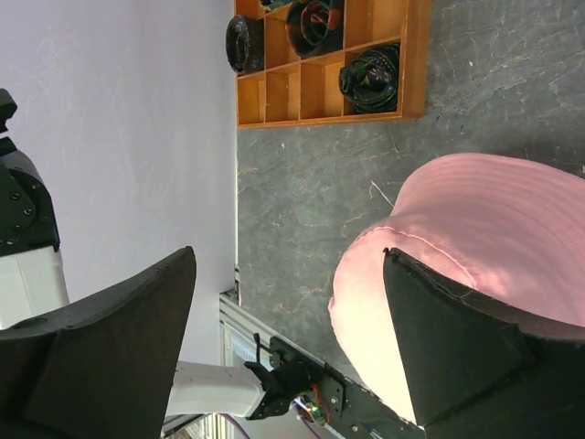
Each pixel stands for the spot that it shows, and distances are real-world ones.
how far the spot at (x=70, y=35) from the spot at (x=181, y=377)
A rough figure will do.
Approx. 23 inches.
Judging from the image, how far is the spot at (x=531, y=243) from the spot at (x=325, y=321)? A rough figure will do.
Approx. 17 inches.
Of the spot at (x=391, y=251) and the spot at (x=531, y=243), which has the smaller depth?
The spot at (x=391, y=251).
Quick one: depth of the spot at (x=181, y=377)? A rough figure will do.
Approx. 18 inches.
Could you estimate how far the spot at (x=16, y=67) is from the camera? A rough figure will do.
Approx. 22 inches.
For this image, determine the depth of the spot at (x=325, y=321). A rough figure will do.
Approx. 25 inches.
Range to the spot at (x=70, y=35)? A rough figure will do.
Approx. 23 inches.
